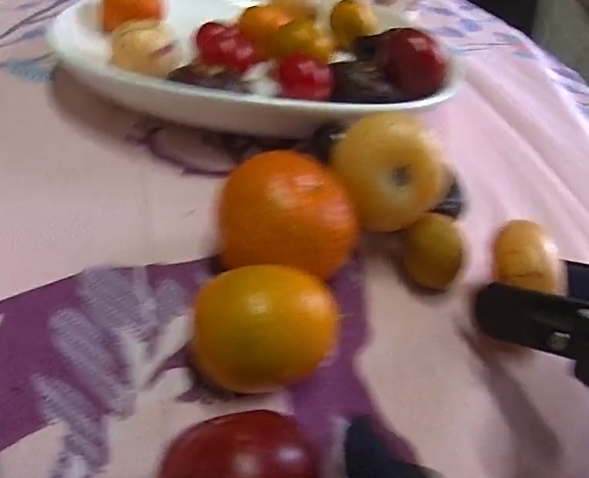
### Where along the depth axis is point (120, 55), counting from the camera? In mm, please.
Roughly 215 mm.

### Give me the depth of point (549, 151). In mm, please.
294 mm or so.

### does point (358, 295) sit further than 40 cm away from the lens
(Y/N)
N

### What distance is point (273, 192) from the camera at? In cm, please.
Point (273, 192) sits about 14.7 cm away.

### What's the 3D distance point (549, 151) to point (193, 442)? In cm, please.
Roughly 30.6 cm.

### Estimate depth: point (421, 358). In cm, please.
That's 15.9 cm.

